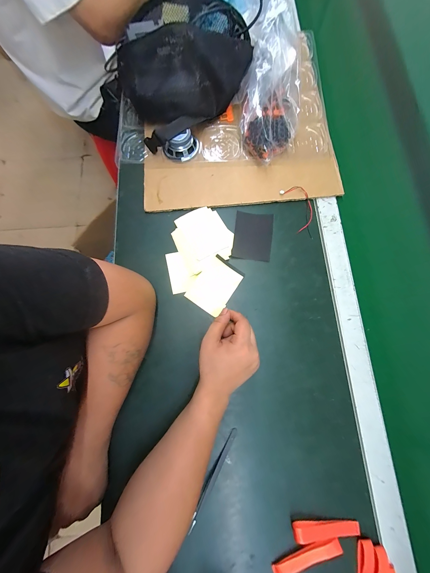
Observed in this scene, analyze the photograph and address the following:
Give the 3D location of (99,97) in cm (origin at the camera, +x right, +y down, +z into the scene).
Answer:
(-37.4, -61.1, 66.5)

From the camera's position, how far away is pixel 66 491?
0.26 m

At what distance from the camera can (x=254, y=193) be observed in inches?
15.98

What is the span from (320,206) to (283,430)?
1.347 feet

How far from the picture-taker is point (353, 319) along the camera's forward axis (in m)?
0.36

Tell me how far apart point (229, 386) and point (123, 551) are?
211mm

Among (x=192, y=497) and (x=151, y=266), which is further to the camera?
(x=151, y=266)

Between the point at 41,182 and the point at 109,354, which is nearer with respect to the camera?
the point at 109,354

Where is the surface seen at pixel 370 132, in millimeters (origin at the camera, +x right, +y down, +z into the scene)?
(853, -848, 1129)

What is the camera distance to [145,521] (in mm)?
242

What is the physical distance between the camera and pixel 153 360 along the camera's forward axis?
349mm

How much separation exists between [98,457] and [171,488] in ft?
0.39

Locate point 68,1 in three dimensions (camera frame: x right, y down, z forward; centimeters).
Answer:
(-30.8, -60.0, 43.2)

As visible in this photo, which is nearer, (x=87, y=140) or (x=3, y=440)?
(x=3, y=440)

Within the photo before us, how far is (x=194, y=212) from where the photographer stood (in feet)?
1.31

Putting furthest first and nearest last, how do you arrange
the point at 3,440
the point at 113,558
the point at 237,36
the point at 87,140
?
the point at 87,140 > the point at 237,36 > the point at 113,558 > the point at 3,440

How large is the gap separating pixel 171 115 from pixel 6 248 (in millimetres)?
399

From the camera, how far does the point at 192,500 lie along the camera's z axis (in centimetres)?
26.3

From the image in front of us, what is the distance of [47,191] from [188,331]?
5.087ft

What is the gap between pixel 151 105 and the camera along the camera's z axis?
1.355 ft

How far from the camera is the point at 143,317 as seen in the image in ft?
0.99

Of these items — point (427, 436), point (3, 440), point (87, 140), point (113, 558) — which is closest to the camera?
point (3, 440)
